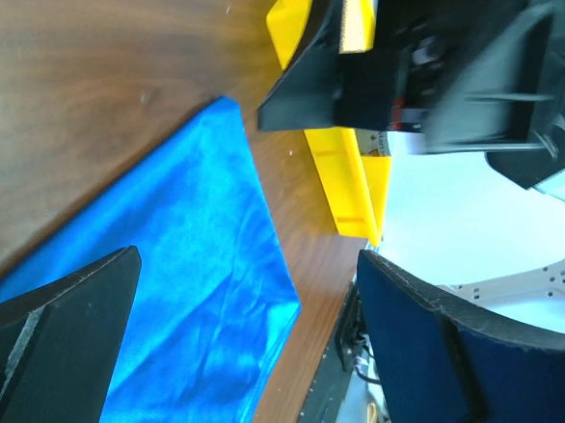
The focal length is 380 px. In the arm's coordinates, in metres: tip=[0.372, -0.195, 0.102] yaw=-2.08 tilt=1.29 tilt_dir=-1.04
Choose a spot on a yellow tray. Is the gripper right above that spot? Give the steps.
Yellow tray: pixel (354, 179)
Where the gripper would land: (94, 252)
Offset right in the image: about 0.338 m
Offset up in the image: about 0.087 m
Image right, in the arm's axes = (cos(yaw), sin(yaw)) = (cos(-2.08), sin(-2.08)) = (-0.487, -0.873)
Image up, in the arm's axes = (-sin(yaw), cos(yaw)) = (0.873, -0.487)
Move = offset right * image right + offset up * image up = 0.338 * (-0.487, -0.873) + 0.087 * (0.873, -0.487) = (-0.089, -0.337) m
Goal = tip + move = (0.372, -0.195) + (-0.089, -0.337) = (0.283, -0.532) m
Length of the move = sqrt((-0.089)^2 + (-0.337)^2) = 0.349 m
Lined up (within 0.02 m)? 0.349 >= 0.02, so no
